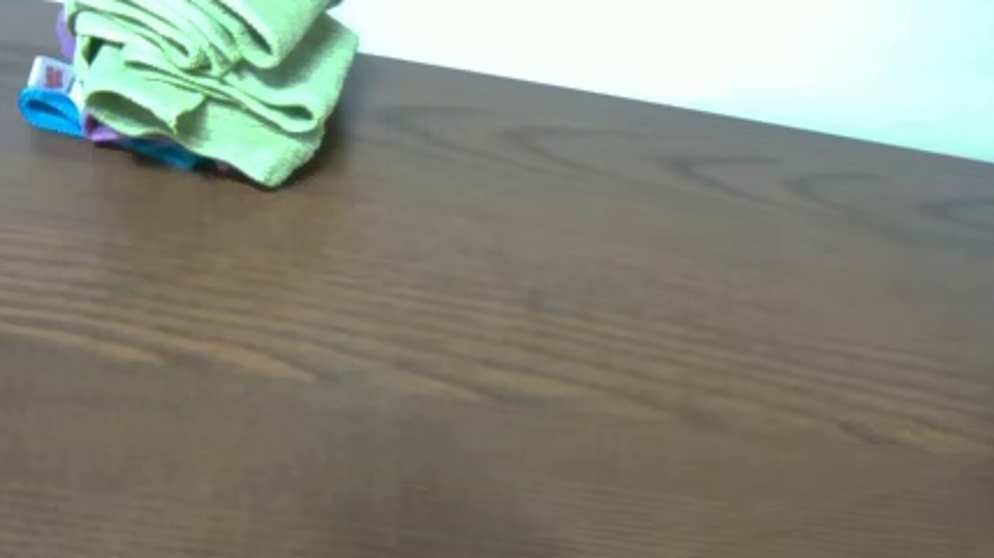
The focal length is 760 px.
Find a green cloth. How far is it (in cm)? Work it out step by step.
Pixel: (216, 52)
Edge pixels: (77, 74), (344, 74)
Span in the image = 344 - 77 = 267 px
True span ≈ 13.8 cm
Depth = focal length × true span / span in the image = 760 × 13.8 / 267 = 39.3 cm
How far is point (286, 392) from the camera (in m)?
0.308
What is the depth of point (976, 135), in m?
0.633
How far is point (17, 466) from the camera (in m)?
0.261
